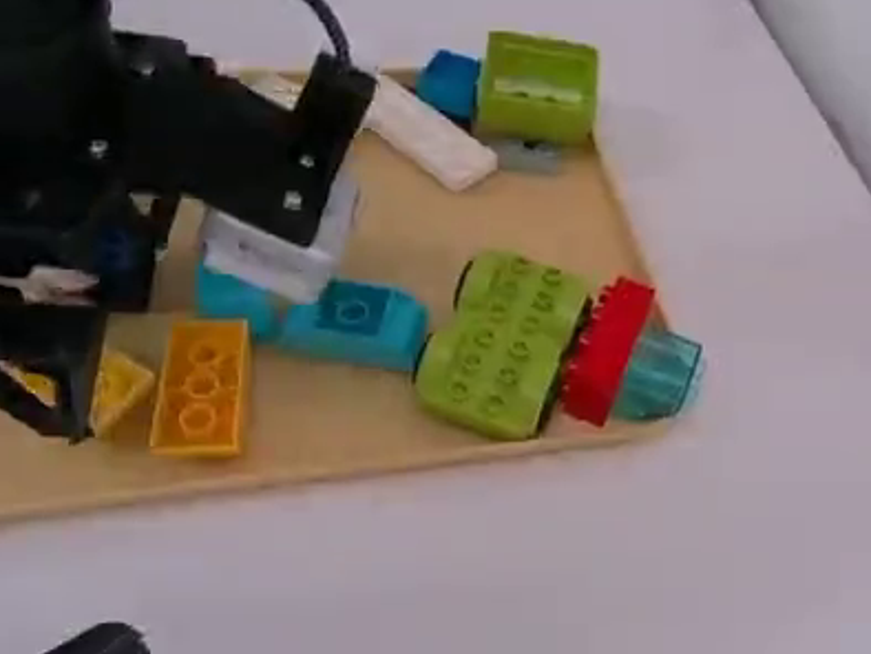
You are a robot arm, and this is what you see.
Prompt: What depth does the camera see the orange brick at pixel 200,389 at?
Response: 35.8 centimetres

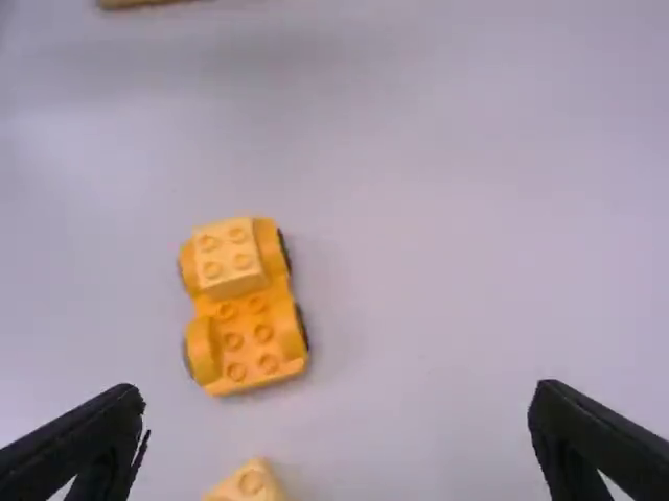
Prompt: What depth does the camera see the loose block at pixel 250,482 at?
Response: 17.8 centimetres

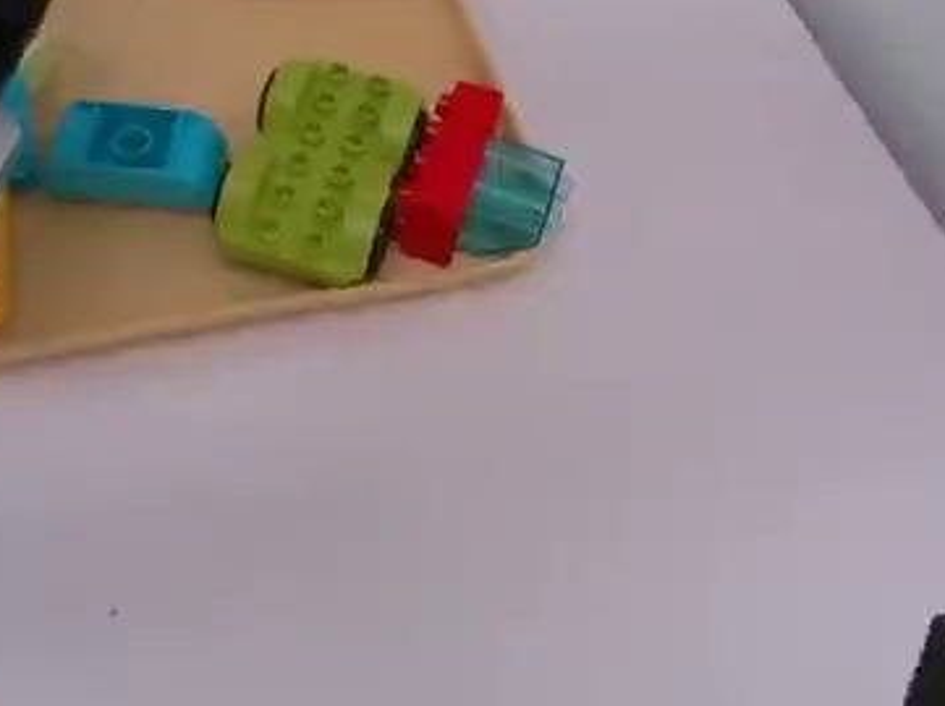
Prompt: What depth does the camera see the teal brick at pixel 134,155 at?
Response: 36.7 centimetres

